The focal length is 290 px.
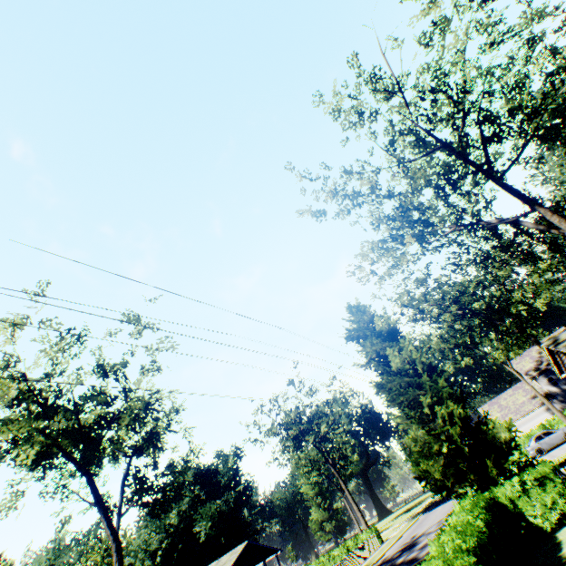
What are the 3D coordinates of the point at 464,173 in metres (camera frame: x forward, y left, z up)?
(17.48, -11.01, 6.60)

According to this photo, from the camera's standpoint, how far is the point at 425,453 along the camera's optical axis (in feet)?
64.7

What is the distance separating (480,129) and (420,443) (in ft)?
63.5

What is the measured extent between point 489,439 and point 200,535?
49.2 meters

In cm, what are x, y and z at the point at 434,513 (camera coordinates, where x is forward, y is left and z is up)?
(3402, -1777, -2694)

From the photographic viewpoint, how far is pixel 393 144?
53.4 feet

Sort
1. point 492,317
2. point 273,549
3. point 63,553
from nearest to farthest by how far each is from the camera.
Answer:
point 273,549 < point 492,317 < point 63,553

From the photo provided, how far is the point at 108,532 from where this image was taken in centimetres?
1822

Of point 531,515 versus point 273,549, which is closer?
point 531,515

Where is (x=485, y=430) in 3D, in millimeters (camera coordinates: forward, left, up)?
(17244, -12037, -8734)

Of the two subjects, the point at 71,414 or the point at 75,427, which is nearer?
the point at 71,414

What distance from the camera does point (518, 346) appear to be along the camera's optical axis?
1487 inches

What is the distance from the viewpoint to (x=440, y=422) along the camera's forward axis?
1900 cm

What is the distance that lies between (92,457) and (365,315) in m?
21.4

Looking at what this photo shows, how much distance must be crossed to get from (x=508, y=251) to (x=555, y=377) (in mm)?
42015

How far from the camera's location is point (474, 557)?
22.0ft

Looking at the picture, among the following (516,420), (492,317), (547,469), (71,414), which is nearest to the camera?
(547,469)

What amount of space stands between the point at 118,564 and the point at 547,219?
31529 millimetres

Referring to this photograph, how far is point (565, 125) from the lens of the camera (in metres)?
30.4

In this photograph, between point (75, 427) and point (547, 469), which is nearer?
point (547, 469)

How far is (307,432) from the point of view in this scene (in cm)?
4495

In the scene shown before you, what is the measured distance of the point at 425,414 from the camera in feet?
65.4

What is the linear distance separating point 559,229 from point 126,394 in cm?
2749
